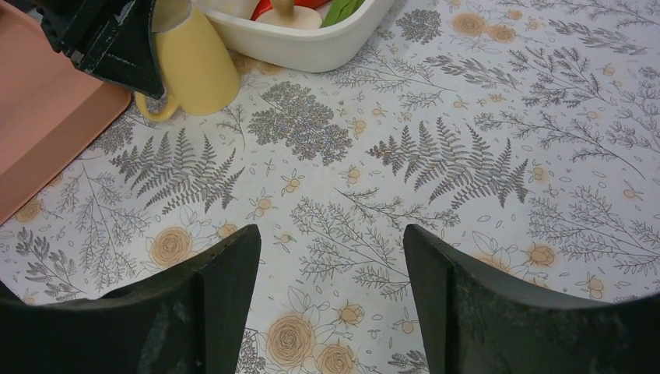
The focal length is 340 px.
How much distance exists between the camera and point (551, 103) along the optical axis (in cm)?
35.5

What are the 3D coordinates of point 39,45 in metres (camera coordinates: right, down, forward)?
(-0.397, -0.196, 0.451)

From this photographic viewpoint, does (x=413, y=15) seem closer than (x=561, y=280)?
No

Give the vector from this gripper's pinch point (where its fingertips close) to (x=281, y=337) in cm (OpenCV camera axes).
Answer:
(-4.3, 10.4, 13.1)

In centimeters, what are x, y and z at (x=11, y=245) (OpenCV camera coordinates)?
(-32.8, 5.6, 34.0)

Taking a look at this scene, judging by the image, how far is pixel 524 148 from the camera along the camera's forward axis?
0.335m

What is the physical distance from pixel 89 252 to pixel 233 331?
0.300m

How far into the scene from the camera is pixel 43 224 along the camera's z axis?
0.347 metres

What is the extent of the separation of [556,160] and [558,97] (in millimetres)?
81

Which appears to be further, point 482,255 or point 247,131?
point 247,131

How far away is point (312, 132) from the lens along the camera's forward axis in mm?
366

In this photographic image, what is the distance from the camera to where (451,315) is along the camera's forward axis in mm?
92

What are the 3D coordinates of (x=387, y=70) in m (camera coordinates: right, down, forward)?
(0.063, -0.141, 0.395)

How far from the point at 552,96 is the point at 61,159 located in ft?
1.766

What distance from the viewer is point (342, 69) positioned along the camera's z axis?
401mm

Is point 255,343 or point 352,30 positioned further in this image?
point 352,30

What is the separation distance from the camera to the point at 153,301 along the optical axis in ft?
0.223

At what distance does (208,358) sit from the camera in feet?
0.296

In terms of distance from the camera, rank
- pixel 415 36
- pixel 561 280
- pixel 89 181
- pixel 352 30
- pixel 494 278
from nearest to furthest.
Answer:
pixel 494 278 < pixel 561 280 < pixel 352 30 < pixel 89 181 < pixel 415 36

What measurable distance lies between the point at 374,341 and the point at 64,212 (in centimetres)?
34.1

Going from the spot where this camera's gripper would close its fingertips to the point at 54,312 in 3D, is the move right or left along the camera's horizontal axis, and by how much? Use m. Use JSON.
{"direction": "left", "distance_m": 0.035}

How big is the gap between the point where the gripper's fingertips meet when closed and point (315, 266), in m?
0.163

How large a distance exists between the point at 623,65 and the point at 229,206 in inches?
17.81

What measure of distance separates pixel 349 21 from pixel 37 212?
0.379 meters

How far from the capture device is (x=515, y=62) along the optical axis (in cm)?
38.3

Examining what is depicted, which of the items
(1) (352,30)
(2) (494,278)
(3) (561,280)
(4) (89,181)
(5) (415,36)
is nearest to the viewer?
(2) (494,278)

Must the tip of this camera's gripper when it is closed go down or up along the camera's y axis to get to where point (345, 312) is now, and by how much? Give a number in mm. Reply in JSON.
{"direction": "down", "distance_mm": 85}
